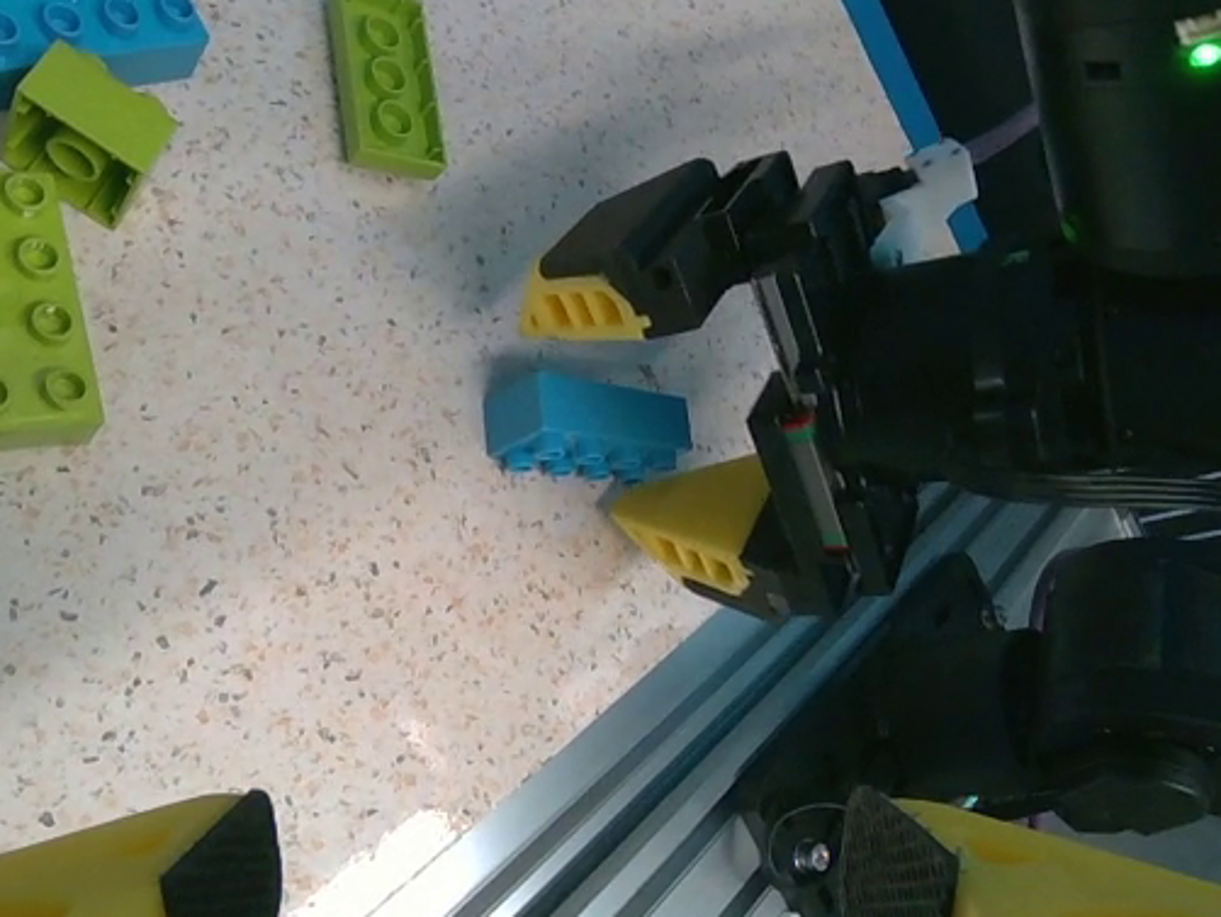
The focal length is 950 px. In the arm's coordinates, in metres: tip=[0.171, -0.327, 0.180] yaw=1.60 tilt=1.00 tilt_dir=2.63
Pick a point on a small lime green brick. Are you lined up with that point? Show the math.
Small lime green brick: at (81, 125)
Where the gripper would land if lowered vertically: (116, 831)
Offset right in the picture: about -0.040 m
Offset up in the picture: about 0.157 m
Picture right, in the arm's axes = (cos(yaw), sin(yaw)) = (cos(1.60), sin(1.60)) = (-0.029, 1.000)
Picture up, in the arm's axes = (-sin(yaw), cos(yaw)) = (-1.000, -0.029)
Move = offset right * picture right + offset up * picture up = -0.040 * (-0.029, 1.000) + 0.157 * (-1.000, -0.029) = (-0.156, -0.045) m
Goal = tip + move = (0.171, -0.327) + (-0.156, -0.045) = (0.015, -0.372) m
Distance to move = sqrt((-0.156)^2 + (-0.045)^2) = 0.162 m
Lined up (within 0.02 m)? 0.162 >= 0.02, so no
